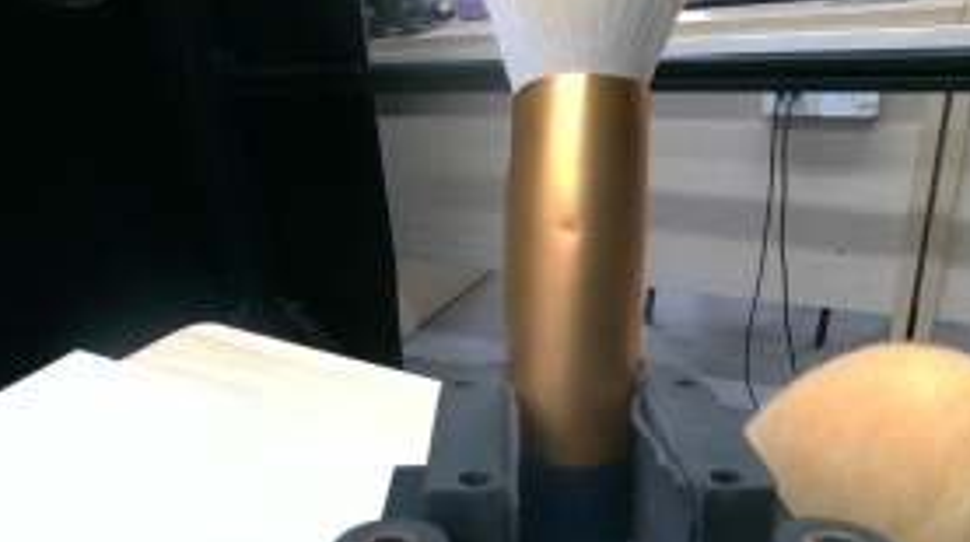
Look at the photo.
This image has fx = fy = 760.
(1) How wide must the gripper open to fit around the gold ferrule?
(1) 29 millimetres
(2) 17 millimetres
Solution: (2) 17 millimetres
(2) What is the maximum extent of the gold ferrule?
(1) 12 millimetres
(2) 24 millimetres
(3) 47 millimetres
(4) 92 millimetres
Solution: (3) 47 millimetres
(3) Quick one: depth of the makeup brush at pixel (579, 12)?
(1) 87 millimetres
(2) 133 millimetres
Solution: (1) 87 millimetres
